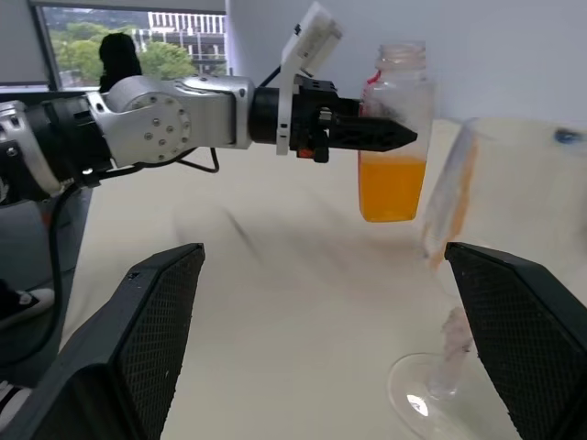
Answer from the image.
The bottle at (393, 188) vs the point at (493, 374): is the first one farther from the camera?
Yes
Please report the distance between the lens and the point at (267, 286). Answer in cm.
Its depth is about 32.0 cm.
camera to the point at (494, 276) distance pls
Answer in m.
0.080 m or so.
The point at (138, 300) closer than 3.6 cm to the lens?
No
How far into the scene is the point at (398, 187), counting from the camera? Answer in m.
Estimated at 0.342 m.
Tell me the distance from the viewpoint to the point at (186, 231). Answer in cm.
Close to 39.6 cm.
